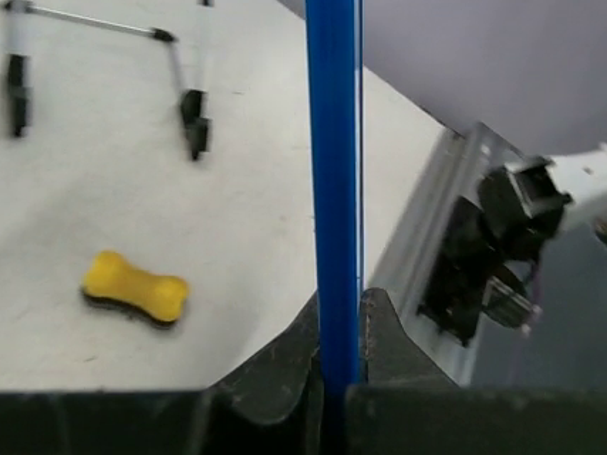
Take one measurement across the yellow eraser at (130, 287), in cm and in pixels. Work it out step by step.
Physical span ≈ 7.0 cm
Opposite edges: (87, 273), (183, 305)
Apparent span = √((183 − 87)² + (305 − 273)²) = 101 px
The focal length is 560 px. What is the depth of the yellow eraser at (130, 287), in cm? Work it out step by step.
Depth = focal length × physical span / apparent span = 560 × 7.0 / 101 = 38.8 cm
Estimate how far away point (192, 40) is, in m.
0.63
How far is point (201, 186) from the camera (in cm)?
51.7
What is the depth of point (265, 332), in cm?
46.7
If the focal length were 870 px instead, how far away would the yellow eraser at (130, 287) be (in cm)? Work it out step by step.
Depth = focal length × physical span / apparent span = 870 × 7.0 / 101 = 60.3 cm
